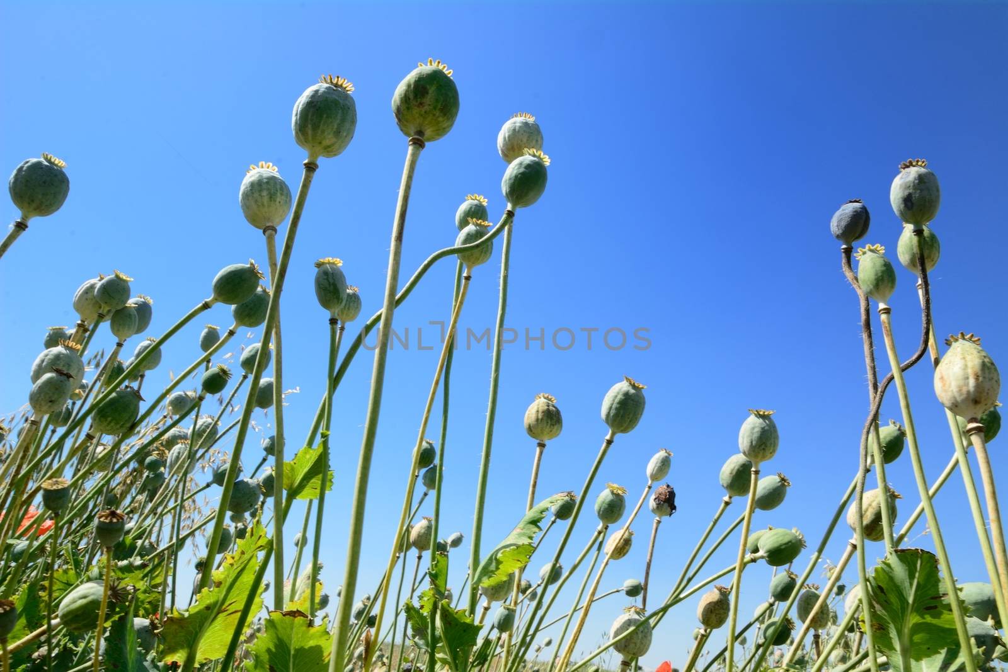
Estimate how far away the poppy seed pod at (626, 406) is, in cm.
66.9
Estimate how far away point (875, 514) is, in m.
0.60
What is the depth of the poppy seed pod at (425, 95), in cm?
45.1
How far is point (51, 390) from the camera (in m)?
0.66
